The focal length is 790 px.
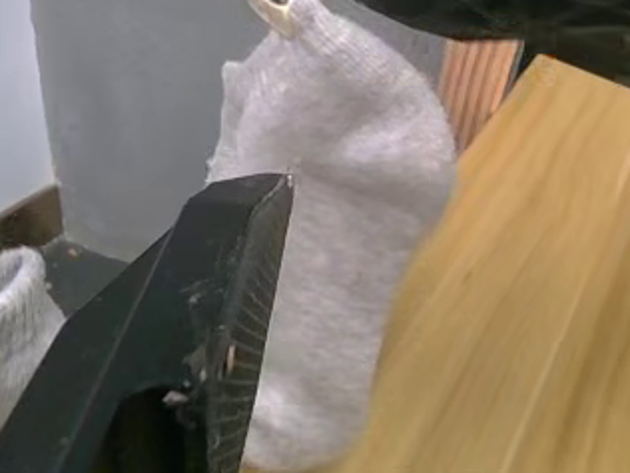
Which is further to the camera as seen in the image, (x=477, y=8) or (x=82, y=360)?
(x=477, y=8)

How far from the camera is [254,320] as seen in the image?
0.082 metres

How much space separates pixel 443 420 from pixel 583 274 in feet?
0.395

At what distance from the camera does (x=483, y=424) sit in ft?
1.123

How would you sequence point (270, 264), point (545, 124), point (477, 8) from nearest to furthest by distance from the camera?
point (270, 264)
point (477, 8)
point (545, 124)

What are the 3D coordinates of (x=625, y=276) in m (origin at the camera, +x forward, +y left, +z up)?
(0.404, -0.165, -0.022)

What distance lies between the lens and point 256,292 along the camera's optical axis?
83mm

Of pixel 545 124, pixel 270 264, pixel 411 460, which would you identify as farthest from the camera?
pixel 545 124

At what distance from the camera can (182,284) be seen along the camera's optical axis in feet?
0.239

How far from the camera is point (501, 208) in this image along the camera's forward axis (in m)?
0.452

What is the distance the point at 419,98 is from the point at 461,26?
4.9 centimetres

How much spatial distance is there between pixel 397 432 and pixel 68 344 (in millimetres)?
289

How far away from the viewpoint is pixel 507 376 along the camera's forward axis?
1.183 feet

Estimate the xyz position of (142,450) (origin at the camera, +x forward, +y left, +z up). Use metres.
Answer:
(0.067, 0.013, -0.017)

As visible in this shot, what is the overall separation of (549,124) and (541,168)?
54 millimetres

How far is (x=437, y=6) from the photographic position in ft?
0.539

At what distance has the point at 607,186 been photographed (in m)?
0.463

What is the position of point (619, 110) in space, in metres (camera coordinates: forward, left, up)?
(0.526, -0.213, 0.087)

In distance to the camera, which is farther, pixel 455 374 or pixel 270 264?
pixel 455 374

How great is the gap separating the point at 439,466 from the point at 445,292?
0.100 m

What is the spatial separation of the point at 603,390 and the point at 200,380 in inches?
12.71

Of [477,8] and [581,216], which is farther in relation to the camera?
[581,216]

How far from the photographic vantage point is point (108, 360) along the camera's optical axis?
2.64 inches
